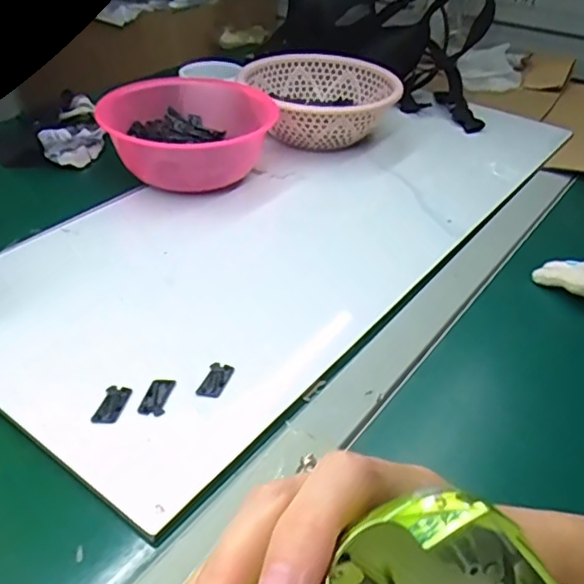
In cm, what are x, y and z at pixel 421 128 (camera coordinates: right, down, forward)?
(18.6, -23.4, 87.6)

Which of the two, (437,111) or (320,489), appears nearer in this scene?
(320,489)

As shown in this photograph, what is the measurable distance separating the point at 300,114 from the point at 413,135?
0.689ft

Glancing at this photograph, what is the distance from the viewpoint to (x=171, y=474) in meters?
0.39

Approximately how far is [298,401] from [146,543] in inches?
5.76

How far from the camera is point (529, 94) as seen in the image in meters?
1.01

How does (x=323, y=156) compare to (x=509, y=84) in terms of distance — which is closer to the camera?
(x=323, y=156)

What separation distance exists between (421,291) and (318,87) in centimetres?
43.7

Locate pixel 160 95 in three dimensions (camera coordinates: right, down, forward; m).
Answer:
(-0.160, -0.238, 0.741)

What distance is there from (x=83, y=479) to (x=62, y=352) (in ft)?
0.40

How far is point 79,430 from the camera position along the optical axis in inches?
16.19

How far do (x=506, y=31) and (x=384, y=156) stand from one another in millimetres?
680

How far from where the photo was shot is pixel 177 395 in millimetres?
441

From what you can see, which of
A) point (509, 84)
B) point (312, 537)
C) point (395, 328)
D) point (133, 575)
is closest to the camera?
point (312, 537)

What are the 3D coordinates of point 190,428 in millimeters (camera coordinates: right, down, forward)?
(-69, 93, 416)

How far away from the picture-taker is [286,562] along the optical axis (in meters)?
0.13

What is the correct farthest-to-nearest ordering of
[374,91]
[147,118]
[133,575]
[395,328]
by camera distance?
[374,91]
[147,118]
[395,328]
[133,575]

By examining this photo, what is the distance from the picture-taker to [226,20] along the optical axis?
129.6 centimetres

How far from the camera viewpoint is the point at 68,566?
1.133ft

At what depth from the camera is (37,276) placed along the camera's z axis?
543mm

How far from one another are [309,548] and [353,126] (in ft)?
2.16

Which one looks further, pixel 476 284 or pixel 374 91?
pixel 374 91

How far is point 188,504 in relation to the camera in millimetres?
376
